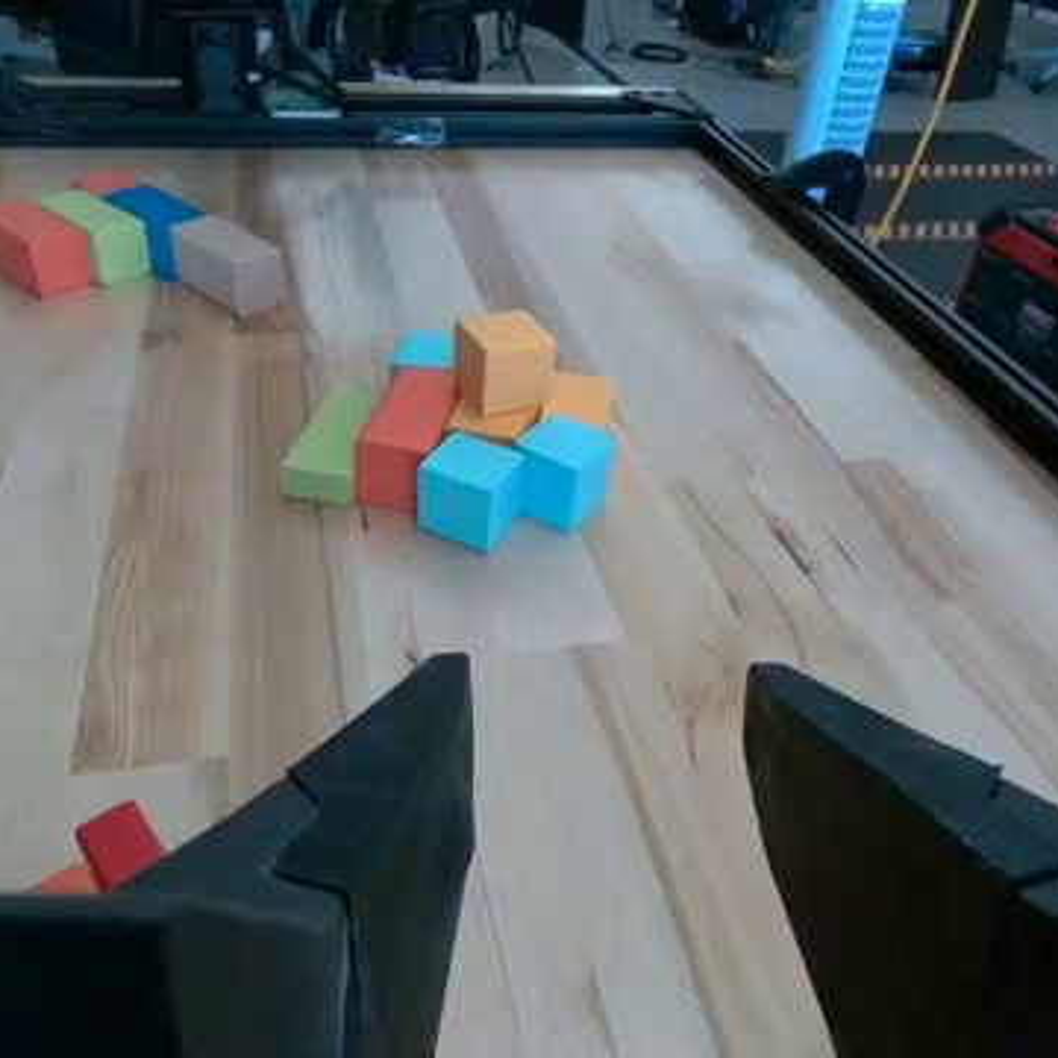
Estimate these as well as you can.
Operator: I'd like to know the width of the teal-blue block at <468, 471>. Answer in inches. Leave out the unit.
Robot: 1.5
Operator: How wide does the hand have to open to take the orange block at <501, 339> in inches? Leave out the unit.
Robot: 1.5
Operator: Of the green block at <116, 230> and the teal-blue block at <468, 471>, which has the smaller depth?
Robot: teal-blue block
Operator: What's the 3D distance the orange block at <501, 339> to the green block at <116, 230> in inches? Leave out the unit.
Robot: 10.1
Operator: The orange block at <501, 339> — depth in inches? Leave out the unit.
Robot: 14.3
